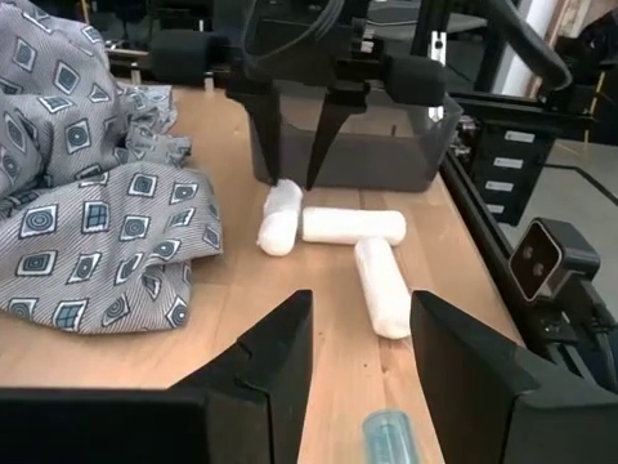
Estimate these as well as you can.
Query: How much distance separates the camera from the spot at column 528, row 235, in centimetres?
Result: 25.6
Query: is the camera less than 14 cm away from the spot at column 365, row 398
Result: nope
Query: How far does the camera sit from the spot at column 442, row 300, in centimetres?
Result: 9.7
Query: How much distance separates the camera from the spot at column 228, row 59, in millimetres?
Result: 270
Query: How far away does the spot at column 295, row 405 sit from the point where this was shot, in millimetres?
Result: 80
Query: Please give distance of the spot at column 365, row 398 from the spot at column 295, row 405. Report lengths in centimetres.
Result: 13.7
